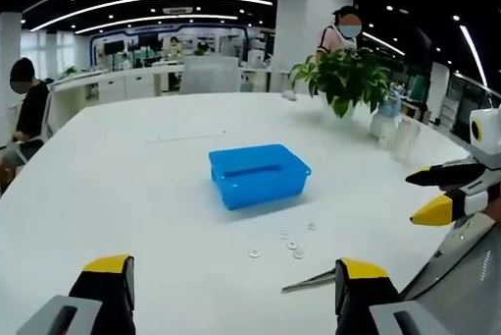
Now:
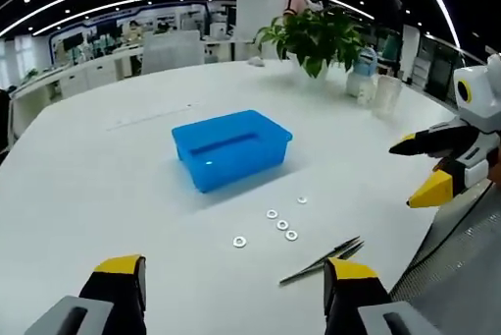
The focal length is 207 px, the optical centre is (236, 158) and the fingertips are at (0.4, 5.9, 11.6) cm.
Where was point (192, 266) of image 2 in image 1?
[211, 268]
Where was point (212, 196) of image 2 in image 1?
[237, 214]
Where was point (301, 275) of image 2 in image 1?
[301, 286]
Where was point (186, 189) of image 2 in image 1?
[215, 205]
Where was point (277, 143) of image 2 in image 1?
[298, 176]
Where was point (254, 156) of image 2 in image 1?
[276, 185]
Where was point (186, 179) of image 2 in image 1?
[216, 197]
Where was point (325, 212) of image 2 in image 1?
[330, 239]
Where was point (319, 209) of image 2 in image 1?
[326, 236]
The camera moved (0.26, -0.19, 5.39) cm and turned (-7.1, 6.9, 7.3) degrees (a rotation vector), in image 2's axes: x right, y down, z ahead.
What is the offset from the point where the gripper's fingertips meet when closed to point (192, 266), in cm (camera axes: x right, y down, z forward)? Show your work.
In image 1: (211, 268)
Lens distortion: noticeable, but triangulation still works here
With the camera's turn undone = (211, 268) rotated by (7.1, -6.9, -7.3) degrees = (200, 242)
Disparity in y = 242 - 266 = -24 px
Pixels from centre = 242 - 158 = 84 px
Depth = (focal length * move down - pixels from centre * move ahead) / disparity = (207 * (-0.19) - 84 * 5.39) / (-24) = (-39.33 - 452.76) / (-24) = -492.09 / (-24) = 20.5 cm
Right of the camera ~ -4.9 cm
Down from the camera ~ 12.0 cm
Offset = (right, down, depth) - fingertips = (-4.9, 12.0, 20.5) - (0.4, 5.9, 11.6) = (-5.3, 6.1, 8.9) cm
Would the fingertips close on that exact spot? no
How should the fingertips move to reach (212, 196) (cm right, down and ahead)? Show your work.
In image 1: (237, 214)
Lens distortion: small
With the camera's turn undone = (237, 214) rotated by (7.1, -6.9, -7.3) degrees = (218, 188)
Disparity in y = 188 - 196 = -8 px, too small to triangulate
Estimated depth ~ 29.2 cm
Right of the camera = (x - centre x) * depth / focal length = (212 - 236) * 29.2 / 207 = -3.4 cm
Down from the camera = (y - centre y) * depth / focal length = (196 - 158) * 29.2 / 207 = 5.4 cm
Offset = (right, down, depth) - fingertips = (-3.4, 5.4, 29.2) - (0.4, 5.9, 11.6) = (-3.8, -0.5, 17.6) cm
Would the fingertips close on that exact spot? no
